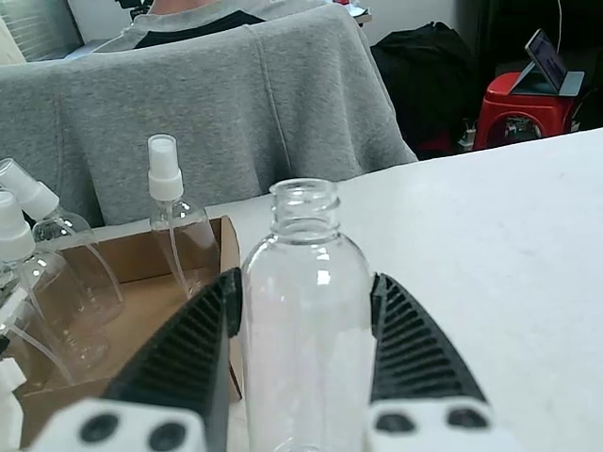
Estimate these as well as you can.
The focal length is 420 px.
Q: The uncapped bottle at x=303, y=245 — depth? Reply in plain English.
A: Depth: 12.9 cm.
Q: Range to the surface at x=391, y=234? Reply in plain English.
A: It's roughly 41.9 cm from the lens.
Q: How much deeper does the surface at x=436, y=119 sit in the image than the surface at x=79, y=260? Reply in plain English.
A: The surface at x=436, y=119 is 109.6 cm farther back.
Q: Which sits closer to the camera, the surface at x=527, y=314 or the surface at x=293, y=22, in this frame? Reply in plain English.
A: That's the surface at x=527, y=314.
